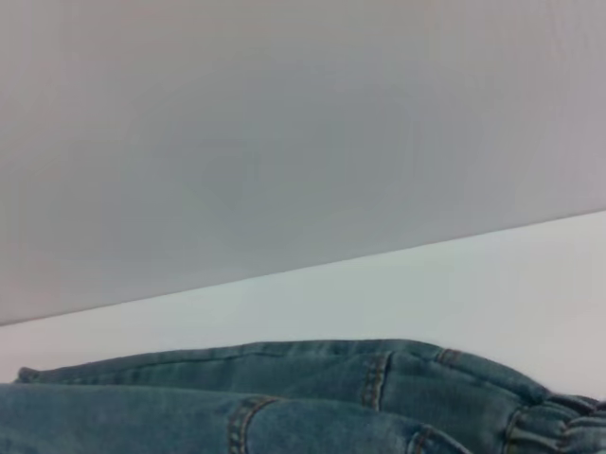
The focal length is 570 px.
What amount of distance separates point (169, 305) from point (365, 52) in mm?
304

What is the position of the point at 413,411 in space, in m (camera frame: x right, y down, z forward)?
(0.053, 0.093, 0.293)

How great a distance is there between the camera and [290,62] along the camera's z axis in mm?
299

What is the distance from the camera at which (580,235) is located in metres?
0.327

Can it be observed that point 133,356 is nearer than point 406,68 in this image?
No

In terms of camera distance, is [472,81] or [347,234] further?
[347,234]

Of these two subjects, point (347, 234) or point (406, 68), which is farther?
point (347, 234)

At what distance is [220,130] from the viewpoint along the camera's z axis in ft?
1.139

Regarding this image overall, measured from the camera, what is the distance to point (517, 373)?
281mm

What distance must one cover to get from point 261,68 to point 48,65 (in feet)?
0.456

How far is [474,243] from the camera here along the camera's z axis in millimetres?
365

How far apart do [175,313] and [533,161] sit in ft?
1.019

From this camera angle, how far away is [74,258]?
514 millimetres

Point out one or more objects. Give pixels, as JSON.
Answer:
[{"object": "folded shorts", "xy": [285, 398]}]

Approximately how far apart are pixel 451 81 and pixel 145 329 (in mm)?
333

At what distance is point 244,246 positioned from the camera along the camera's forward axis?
1.412 feet

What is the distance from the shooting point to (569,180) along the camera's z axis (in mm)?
317

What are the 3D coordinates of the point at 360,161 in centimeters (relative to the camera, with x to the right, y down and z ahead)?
(3.0, -4.0, 34.0)
